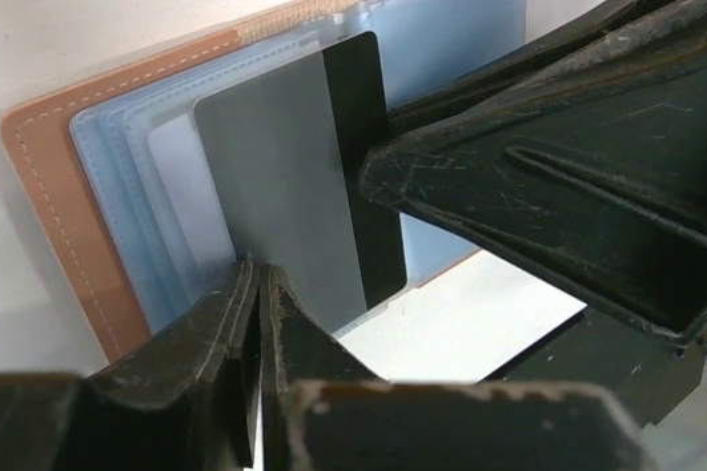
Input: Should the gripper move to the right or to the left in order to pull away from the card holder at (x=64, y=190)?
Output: Right.
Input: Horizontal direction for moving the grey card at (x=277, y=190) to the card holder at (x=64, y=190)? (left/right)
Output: Left.
